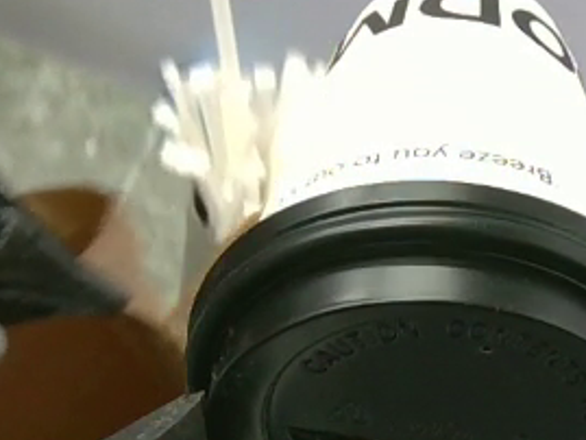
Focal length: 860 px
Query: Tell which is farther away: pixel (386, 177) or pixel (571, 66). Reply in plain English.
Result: Pixel (571, 66) lies farther out.
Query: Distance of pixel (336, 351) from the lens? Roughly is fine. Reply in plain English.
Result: Its depth is about 5 inches.
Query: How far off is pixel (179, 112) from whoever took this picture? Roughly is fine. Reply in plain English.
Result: Somewhere near 23 inches.
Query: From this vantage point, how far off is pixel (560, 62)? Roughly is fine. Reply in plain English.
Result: Looks like 7 inches.
